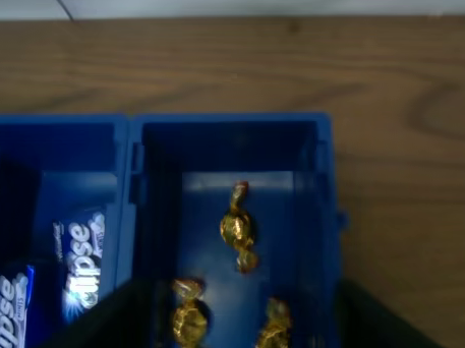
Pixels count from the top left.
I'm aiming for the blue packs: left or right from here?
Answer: left
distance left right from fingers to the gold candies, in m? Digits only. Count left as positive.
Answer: +0.007
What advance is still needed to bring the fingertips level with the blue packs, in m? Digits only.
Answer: 0.078
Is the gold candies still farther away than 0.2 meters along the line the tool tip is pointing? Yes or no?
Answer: No
